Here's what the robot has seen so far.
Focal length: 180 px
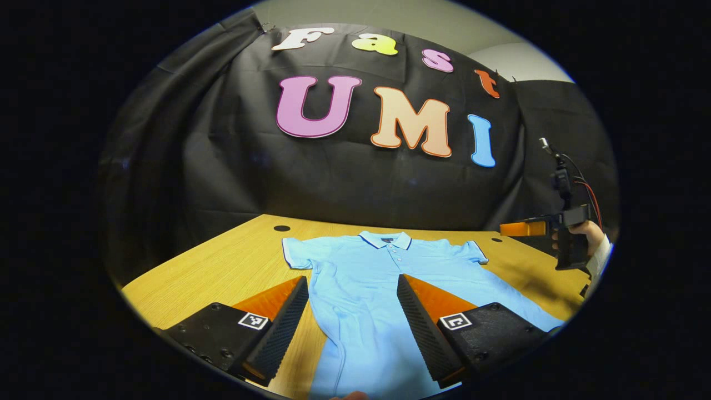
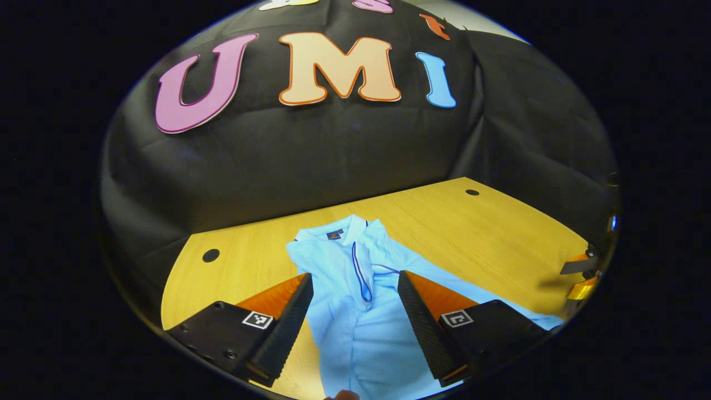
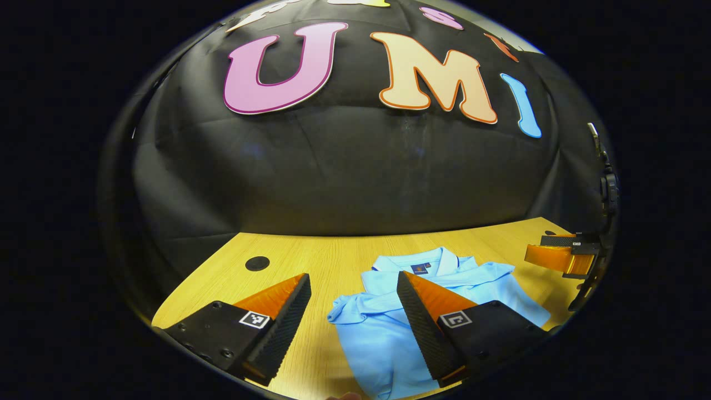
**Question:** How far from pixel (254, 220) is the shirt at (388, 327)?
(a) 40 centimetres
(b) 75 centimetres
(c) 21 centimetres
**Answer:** a

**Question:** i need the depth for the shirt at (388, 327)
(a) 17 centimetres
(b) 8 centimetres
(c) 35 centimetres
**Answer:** a

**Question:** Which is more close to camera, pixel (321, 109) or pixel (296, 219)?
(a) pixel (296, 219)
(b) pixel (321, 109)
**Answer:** b

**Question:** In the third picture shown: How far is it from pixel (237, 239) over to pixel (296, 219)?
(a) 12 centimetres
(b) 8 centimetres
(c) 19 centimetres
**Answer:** c

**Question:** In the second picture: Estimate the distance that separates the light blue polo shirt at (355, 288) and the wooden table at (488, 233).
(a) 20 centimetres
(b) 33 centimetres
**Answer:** b

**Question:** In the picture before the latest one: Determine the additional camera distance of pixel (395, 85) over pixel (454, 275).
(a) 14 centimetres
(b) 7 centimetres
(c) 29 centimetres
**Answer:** a

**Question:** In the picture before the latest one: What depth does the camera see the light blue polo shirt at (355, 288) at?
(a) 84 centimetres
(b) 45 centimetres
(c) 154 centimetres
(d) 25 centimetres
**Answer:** d

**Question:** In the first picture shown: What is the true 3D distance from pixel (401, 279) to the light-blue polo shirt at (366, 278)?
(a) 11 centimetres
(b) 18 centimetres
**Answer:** b

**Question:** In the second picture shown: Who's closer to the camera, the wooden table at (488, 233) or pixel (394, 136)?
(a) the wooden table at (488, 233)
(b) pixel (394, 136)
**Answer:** a

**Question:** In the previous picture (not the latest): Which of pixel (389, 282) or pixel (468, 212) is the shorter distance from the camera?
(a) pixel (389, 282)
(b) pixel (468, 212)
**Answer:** a

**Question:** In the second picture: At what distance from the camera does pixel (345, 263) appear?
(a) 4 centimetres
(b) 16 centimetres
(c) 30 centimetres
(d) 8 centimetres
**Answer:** c

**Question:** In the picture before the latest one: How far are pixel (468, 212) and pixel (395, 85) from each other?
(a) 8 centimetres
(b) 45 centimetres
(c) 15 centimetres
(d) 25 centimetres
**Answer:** b

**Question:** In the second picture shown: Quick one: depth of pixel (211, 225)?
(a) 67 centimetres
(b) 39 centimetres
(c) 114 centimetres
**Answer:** b

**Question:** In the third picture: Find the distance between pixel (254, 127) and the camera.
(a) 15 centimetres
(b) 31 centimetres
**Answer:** b

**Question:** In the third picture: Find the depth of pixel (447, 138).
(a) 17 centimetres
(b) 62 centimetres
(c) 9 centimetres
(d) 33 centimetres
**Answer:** d

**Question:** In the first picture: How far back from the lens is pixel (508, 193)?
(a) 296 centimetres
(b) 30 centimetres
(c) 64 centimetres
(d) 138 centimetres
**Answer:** c

